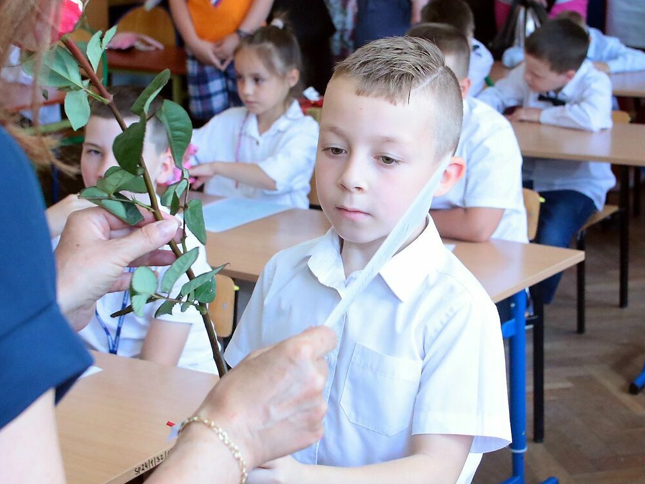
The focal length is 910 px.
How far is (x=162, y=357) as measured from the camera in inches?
80.0

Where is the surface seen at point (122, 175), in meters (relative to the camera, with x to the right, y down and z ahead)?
(-0.21, -0.07, 0.94)

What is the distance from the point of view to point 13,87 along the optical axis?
85cm

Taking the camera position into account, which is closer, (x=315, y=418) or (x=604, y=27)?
(x=315, y=418)

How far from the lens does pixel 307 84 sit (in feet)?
18.3

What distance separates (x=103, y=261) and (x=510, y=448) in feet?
5.73

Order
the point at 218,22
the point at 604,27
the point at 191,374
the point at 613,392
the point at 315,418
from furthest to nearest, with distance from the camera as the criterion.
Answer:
the point at 604,27
the point at 218,22
the point at 613,392
the point at 191,374
the point at 315,418

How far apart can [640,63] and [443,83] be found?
4.34m

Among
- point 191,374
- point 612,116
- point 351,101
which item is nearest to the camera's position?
point 351,101

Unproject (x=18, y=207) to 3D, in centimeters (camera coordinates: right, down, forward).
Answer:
(-20, -2, 60)

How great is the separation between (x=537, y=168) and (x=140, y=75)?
2.84 metres

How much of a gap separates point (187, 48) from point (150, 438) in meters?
3.77

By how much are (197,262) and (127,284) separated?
909 mm

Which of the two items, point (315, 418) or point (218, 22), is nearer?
point (315, 418)

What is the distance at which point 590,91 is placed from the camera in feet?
12.4

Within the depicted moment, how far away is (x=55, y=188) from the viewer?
5052mm

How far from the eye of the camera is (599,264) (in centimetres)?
447

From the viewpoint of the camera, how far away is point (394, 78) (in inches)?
48.9

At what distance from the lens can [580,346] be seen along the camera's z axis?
141 inches

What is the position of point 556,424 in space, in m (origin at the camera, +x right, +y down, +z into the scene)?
(0.76, 0.59, 2.99)

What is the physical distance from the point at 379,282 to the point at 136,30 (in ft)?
17.2

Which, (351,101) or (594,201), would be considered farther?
(594,201)

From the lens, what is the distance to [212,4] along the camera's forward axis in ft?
15.7
